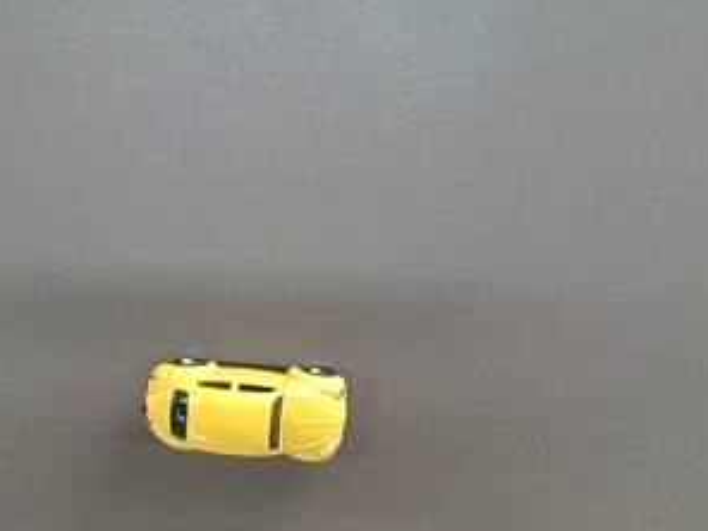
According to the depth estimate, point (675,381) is 520 millimeters from the camera.
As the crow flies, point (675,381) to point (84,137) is 341 millimeters.
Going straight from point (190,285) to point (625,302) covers 231 millimeters.
